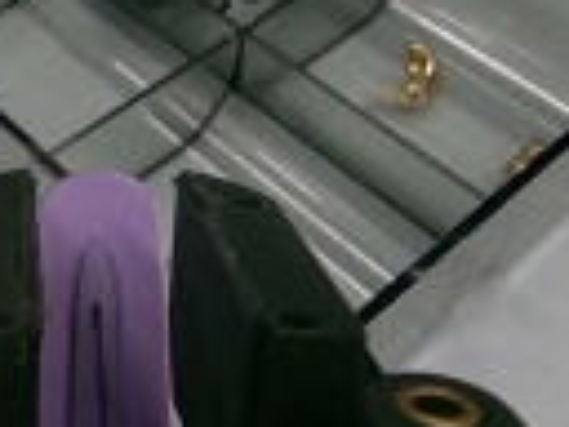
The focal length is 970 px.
distance camera the spot at (388, 64)
Measure in centimetres.
22.9 centimetres
Q: distance between the spot at (308, 91) and the spot at (188, 135) (centimetres)?
2.7 centimetres
distance from camera to the spot at (308, 91) (centimetres)?
19.0 centimetres
